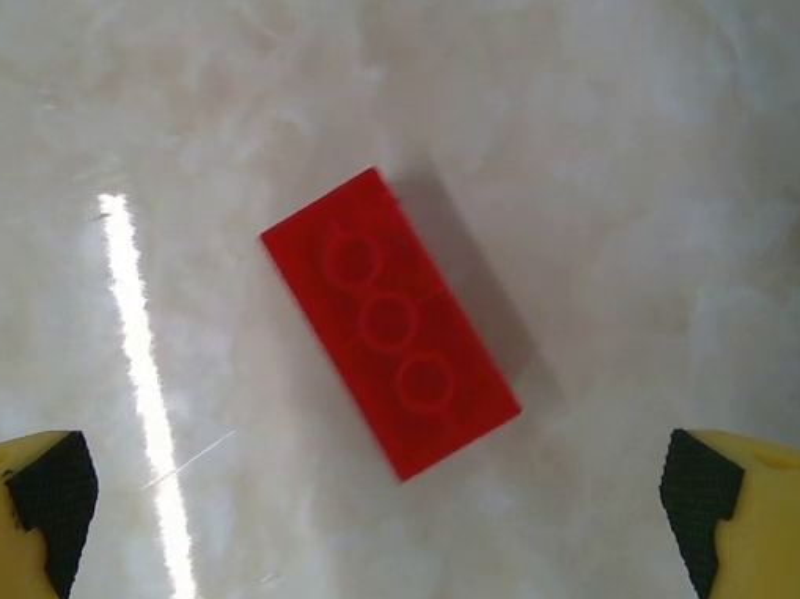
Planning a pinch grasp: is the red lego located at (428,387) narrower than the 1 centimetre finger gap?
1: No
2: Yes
1: No
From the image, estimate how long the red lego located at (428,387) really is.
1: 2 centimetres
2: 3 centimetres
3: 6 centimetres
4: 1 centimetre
3: 6 centimetres
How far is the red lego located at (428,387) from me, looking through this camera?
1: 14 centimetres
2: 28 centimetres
1: 14 centimetres
